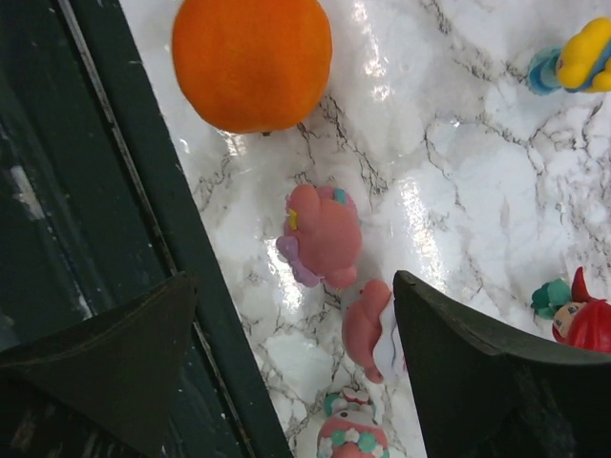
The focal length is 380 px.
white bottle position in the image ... Not in frame
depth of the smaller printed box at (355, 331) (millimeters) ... No smaller printed box in view
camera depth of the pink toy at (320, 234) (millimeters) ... 184
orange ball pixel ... (253, 57)
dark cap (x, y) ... Not found
